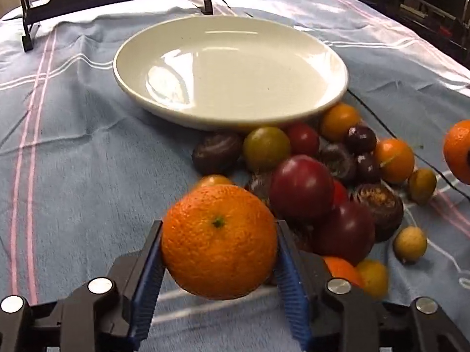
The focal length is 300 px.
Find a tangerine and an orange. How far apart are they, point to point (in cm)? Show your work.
Tangerine: pixel (395, 159), depth ≈ 21.3 cm
Orange: pixel (218, 232), depth ≈ 9.6 cm
Difference in the image plane ≈ 14.3 cm
Depth difference = 21.3 - 9.6 = 11.7 cm
Total distance = √(difference in the image plane² + depth difference²) = √(14.3² + 11.7²) = 18.5 cm
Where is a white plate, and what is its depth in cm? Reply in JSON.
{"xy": [201, 72], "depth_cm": 33.5}
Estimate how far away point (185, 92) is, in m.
0.304
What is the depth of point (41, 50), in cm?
40.0
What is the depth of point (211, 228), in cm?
9.7
